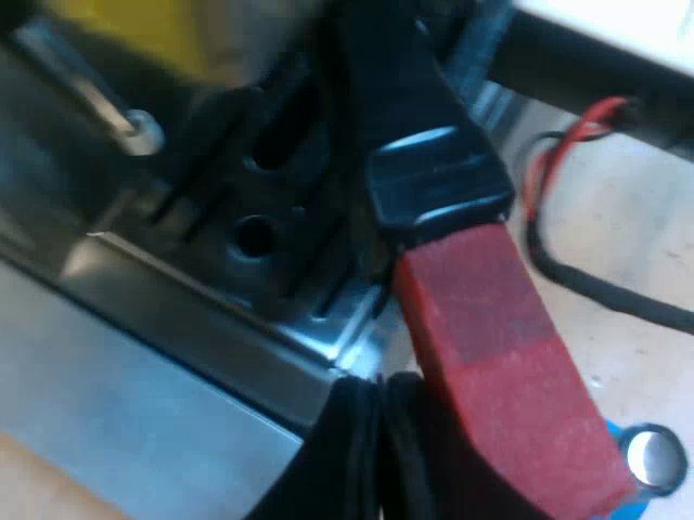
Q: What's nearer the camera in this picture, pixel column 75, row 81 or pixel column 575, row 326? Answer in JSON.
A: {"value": "pixel column 75, row 81"}
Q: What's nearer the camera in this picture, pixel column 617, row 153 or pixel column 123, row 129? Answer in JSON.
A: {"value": "pixel column 123, row 129"}
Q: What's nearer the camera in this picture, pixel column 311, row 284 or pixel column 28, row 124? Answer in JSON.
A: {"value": "pixel column 28, row 124"}
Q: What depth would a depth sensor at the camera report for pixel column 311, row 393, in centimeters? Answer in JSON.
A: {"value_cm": 24}
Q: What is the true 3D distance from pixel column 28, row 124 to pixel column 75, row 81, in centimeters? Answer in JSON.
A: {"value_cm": 2}
